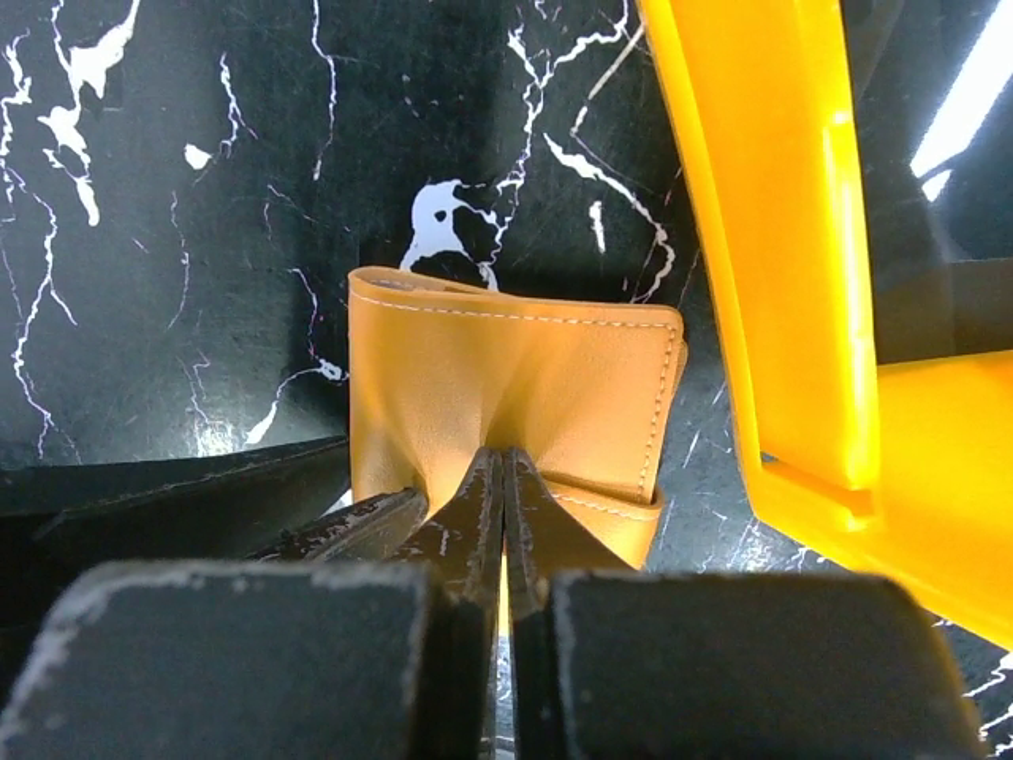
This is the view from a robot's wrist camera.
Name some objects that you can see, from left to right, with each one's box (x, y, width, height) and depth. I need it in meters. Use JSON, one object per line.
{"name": "black object", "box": [0, 437, 350, 257], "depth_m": 0.105}
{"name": "yellow plastic bin", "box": [641, 0, 372, 648], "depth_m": 0.108}
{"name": "black object", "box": [840, 0, 173, 364], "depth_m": 0.116}

